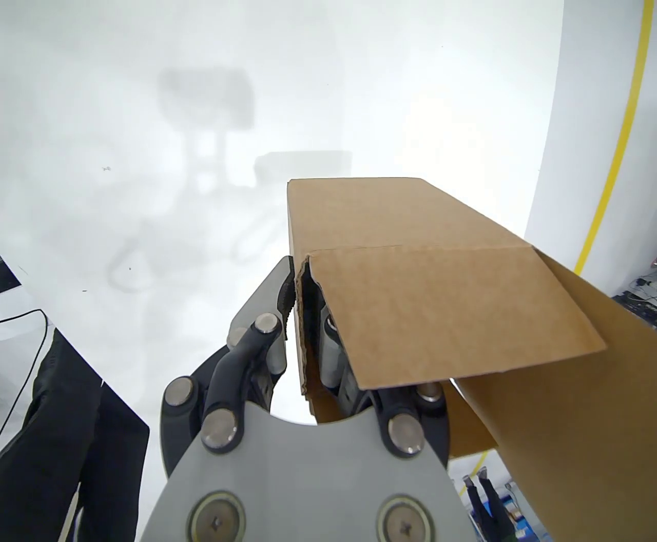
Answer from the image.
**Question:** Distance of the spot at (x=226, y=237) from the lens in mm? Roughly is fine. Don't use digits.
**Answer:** two hundred fifty-three millimetres

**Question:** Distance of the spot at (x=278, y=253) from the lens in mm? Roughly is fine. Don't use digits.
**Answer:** two hundred seventy-five millimetres

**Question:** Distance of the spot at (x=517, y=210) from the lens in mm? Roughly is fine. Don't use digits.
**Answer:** three hundred twenty-three millimetres

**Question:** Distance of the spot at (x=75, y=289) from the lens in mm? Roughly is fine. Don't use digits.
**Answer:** two hundred forty millimetres

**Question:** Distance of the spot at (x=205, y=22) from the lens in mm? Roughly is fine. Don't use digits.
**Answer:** one hundred seventy-two millimetres

